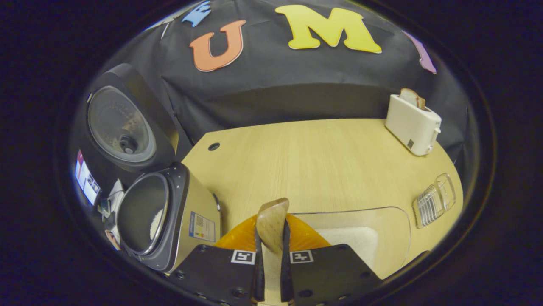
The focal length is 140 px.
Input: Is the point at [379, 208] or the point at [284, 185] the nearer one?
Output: the point at [379, 208]
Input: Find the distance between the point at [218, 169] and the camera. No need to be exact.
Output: about 17 inches
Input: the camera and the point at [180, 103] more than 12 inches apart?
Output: yes
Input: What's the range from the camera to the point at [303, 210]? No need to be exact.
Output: about 10 inches
